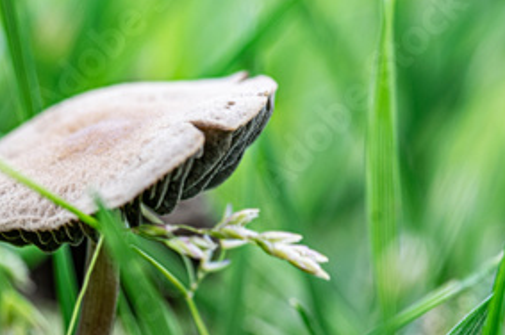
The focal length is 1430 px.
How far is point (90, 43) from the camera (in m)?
0.17
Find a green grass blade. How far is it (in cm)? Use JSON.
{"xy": [384, 134], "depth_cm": 13.0}
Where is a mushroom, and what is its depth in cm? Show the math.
Position in the image: (113, 173)
Endpoints: (20, 245), (245, 73)
Size in the image = sqrt((245 - 20)^2 + (245 - 73)^2) = 283 px
True size ≈ 2.2 cm
Depth = focal length * true size / size in the image = 1430 * 2.2 / 283 = 11.1 cm
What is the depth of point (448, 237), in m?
0.17
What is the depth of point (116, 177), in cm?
10.6
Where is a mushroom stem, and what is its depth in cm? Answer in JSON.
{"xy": [93, 325], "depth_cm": 12.1}
